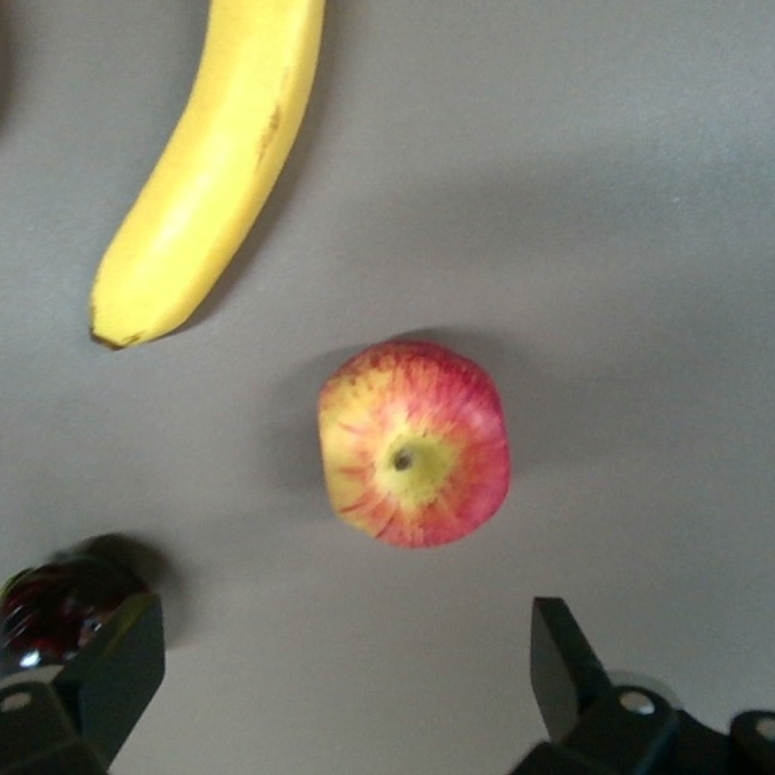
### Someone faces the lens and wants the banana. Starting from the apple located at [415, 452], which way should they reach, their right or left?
right

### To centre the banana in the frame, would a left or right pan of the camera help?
left

